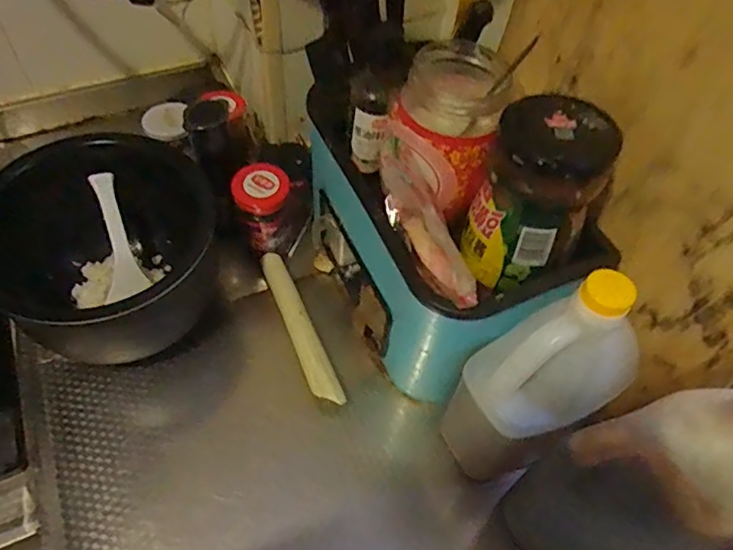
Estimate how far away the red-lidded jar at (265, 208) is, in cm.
65.3
